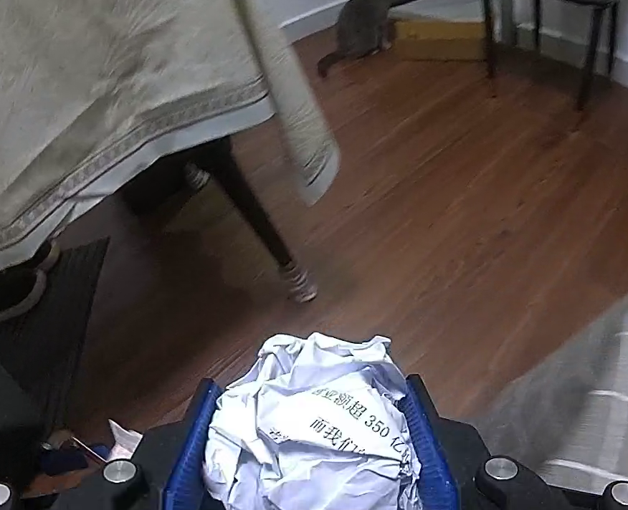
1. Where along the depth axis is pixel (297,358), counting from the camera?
~111 millimetres.
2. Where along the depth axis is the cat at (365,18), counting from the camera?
~1530 millimetres.
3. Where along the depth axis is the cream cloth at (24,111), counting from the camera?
~344 millimetres.
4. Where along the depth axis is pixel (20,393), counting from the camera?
~153 millimetres.
